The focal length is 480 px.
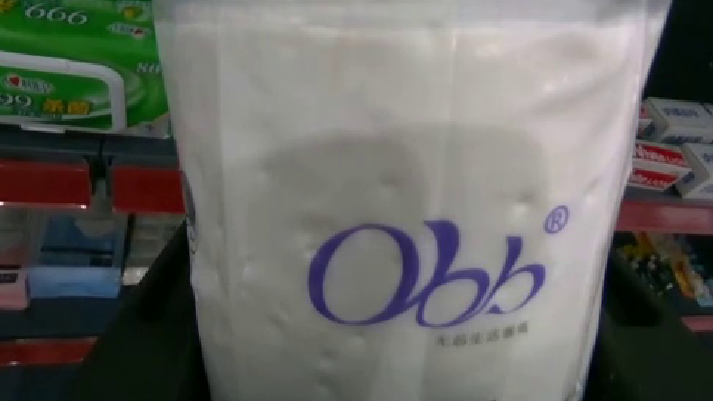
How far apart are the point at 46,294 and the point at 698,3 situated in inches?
38.47

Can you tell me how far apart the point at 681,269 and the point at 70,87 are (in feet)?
3.991

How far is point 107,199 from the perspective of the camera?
1.246 ft

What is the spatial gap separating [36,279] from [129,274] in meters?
0.121

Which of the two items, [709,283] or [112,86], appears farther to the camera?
[709,283]

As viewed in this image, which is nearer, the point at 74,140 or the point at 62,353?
the point at 74,140

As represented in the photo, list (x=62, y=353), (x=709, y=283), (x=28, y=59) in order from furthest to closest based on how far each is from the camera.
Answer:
(x=709, y=283) > (x=62, y=353) > (x=28, y=59)

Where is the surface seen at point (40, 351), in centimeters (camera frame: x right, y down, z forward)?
(-44.2, 21.2, 65.7)

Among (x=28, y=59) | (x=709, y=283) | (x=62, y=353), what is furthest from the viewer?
(x=709, y=283)

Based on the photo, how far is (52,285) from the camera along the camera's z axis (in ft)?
2.189

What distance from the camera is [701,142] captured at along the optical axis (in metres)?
0.642

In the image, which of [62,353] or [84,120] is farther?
[62,353]

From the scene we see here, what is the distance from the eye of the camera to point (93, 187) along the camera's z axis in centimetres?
37.5

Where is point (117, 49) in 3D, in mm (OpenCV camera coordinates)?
(-157, -99, 309)

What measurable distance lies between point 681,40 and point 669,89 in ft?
0.223

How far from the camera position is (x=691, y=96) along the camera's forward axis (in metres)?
0.718

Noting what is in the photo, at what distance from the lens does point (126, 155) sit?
14.77 inches

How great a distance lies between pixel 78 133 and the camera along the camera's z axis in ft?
1.217

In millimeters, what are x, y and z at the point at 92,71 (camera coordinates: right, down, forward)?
(-176, -86, 313)

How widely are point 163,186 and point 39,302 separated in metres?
0.434

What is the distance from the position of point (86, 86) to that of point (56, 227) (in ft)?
1.512

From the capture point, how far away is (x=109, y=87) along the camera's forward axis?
326 millimetres

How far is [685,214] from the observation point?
2.009ft
